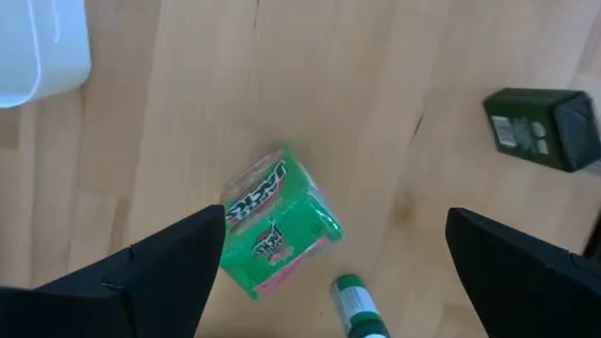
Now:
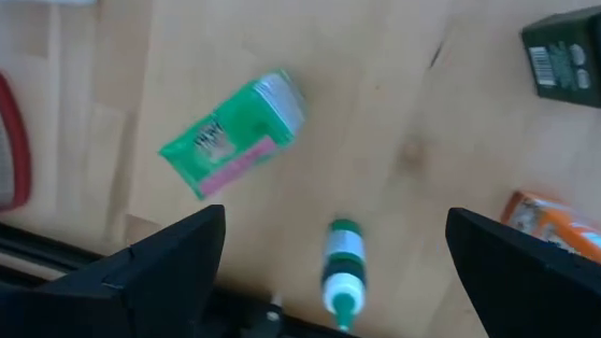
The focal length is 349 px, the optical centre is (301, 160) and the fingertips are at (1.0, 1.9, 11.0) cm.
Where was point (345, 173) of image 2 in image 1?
[347, 233]
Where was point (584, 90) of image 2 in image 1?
[544, 155]
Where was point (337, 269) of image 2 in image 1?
[364, 332]
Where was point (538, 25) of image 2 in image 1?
[498, 98]
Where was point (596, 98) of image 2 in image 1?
[556, 164]
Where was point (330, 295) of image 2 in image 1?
out of view
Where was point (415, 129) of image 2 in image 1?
[404, 188]
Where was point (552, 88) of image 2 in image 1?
[512, 148]
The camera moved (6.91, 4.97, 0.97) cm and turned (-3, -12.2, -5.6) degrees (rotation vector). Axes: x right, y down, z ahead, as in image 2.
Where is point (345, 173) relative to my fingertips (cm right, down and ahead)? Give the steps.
Same point in image 1: (347, 233)
Lens distortion: small
Without the rotation = (347, 233) rotated by (3, 12.2, 5.6) degrees = (418, 225)
Shift in x = 418 - 345 = 73 px
Pixels from centre = 418 - 301 = 117 px
Depth = (focal length * move right - pixels from centre * move ahead) / shift = (349 * 6.91 - 117 * 0.97) / 73 = (2411.59 - 113.49) / 73 = 2298.1 / 73 = 31.5 cm
Right of the camera = (x - centre x) * depth / focal length = (345 - 301) * 31.5 / 349 = 4.0 cm
Down from the camera = (y - centre y) * depth / focal length = (173 - 160) * 31.5 / 349 = 1.2 cm
Offset = (right, down, depth) - fingertips = (4.0, 1.2, 31.5) - (1.0, 1.9, 11.0) = (3.0, -0.7, 20.5) cm
If I closed now, would that point be between the fingertips? no
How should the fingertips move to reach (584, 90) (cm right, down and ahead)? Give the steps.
Same point in image 1: (544, 155)
Lens distortion: small
Without the rotation = (544, 155) rotated by (3, 12.2, 5.6) degrees = (676, 167)
Shift in x = 676 - 584 = 92 px
Pixels from centre = 676 - 301 = 375 px
Depth = (focal length * move right - pixels from centre * move ahead) / shift = (349 * 6.91 - 375 * 0.97) / 92 = (2411.59 - 363.75) / 92 = 2047.84 / 92 = 22.3 cm
Right of the camera ≈ 18.3 cm
Down from the camera ≈ -4.5 cm
Offset = (right, down, depth) - fingertips = (18.3, -4.5, 22.3) - (1.0, 1.9, 11.0) = (17.3, -6.4, 11.3) cm
If I closed now, would that point be between the fingertips? no
